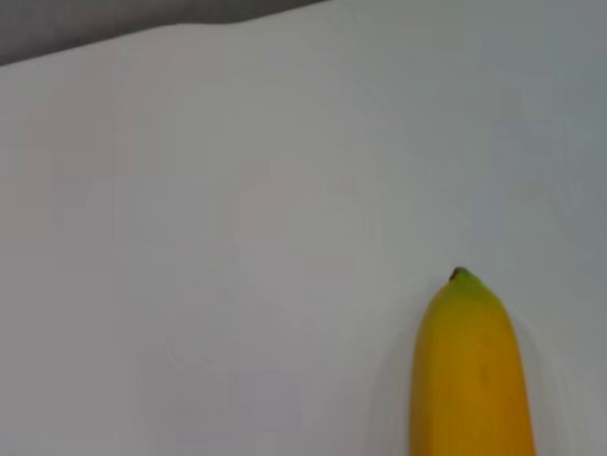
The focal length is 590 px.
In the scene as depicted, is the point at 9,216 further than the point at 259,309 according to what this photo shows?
Yes

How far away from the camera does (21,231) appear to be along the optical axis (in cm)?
32.2

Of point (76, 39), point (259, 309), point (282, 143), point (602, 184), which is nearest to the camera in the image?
point (259, 309)

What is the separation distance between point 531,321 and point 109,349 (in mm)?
182

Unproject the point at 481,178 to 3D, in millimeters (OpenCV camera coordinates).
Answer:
(94, -26, 317)

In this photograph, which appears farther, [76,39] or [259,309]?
[76,39]

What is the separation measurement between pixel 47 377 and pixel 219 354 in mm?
74

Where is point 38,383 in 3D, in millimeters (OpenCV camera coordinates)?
(-113, 66, 254)

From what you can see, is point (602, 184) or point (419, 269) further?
point (602, 184)

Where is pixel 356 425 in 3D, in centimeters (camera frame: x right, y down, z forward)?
(2.0, 7.5, 22.8)

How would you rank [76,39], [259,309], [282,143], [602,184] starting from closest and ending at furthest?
1. [259,309]
2. [602,184]
3. [282,143]
4. [76,39]

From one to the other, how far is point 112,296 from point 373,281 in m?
0.12

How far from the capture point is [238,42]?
1.438 ft

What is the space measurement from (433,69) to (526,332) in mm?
204

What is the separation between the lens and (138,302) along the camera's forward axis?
0.917 feet

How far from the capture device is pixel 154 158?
1.165 feet

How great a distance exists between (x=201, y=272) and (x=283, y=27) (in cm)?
23.6

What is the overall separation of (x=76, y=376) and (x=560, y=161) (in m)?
0.26

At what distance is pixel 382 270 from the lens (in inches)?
11.01

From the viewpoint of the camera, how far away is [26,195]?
0.34 meters

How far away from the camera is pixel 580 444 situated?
21.6 centimetres

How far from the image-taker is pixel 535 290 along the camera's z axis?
0.26m

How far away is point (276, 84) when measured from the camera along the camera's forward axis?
0.40 metres
